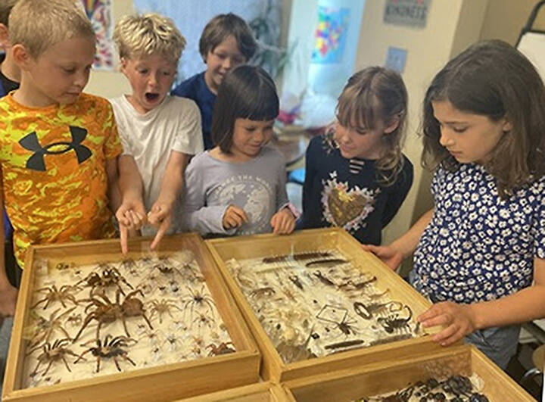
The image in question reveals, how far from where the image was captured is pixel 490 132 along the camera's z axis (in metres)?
1.04

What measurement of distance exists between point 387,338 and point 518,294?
328mm

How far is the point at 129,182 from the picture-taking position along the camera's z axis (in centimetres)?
128

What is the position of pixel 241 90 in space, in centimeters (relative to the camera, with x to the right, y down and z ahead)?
(-9, -31, 131)

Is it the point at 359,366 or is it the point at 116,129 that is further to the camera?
the point at 116,129

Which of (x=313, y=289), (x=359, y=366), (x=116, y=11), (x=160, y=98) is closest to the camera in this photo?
(x=359, y=366)

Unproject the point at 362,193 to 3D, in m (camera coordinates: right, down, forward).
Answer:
(0.28, -0.02, 1.48)

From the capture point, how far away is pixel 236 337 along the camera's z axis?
94 centimetres

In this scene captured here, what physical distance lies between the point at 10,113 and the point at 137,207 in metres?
0.36

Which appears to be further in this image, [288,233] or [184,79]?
[184,79]

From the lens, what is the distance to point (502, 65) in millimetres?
1007

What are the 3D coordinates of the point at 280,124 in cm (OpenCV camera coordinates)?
(3, -29, 178)

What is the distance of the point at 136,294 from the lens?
107 centimetres

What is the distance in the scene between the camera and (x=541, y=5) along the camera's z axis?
1.97 metres

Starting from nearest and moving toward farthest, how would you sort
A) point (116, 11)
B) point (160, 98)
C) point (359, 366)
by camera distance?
point (359, 366) < point (160, 98) < point (116, 11)

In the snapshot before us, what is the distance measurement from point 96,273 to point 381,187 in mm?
873

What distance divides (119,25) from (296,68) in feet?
2.75

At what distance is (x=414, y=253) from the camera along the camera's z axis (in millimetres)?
1355

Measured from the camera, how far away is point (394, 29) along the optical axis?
6.15ft

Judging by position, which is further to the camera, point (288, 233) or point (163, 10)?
point (163, 10)

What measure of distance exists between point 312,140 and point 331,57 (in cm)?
35

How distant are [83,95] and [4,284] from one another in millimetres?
490

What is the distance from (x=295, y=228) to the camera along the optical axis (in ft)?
4.72
